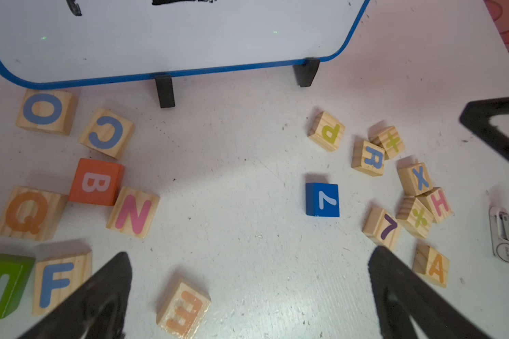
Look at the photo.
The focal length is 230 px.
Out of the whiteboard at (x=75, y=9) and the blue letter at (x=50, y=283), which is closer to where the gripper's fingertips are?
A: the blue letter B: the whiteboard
A
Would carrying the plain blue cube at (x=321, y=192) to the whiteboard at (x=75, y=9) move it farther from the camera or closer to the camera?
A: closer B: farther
A
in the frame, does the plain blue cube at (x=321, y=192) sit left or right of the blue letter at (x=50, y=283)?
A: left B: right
B
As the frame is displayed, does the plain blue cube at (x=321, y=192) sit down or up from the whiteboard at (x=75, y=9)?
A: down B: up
A
